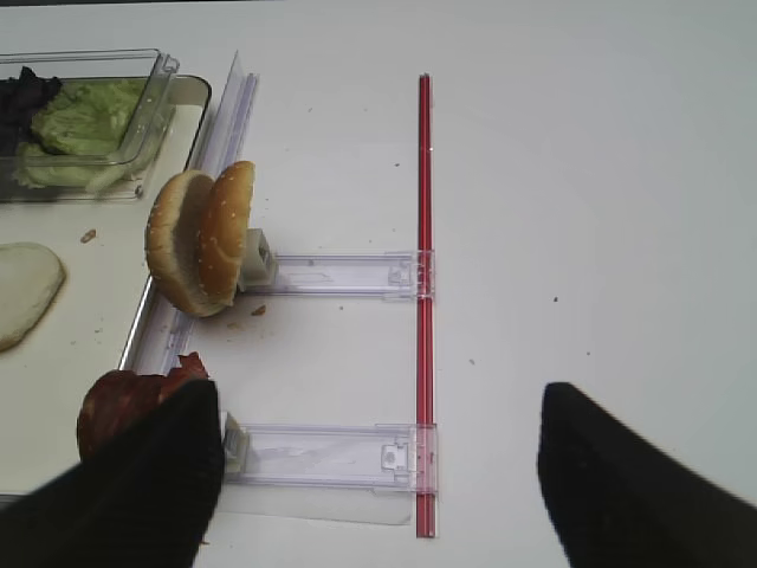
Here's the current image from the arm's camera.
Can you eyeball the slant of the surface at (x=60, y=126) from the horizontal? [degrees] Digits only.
13
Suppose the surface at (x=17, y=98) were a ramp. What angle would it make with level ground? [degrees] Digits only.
18
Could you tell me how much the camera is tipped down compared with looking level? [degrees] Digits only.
56
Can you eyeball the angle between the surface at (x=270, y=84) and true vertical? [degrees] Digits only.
90
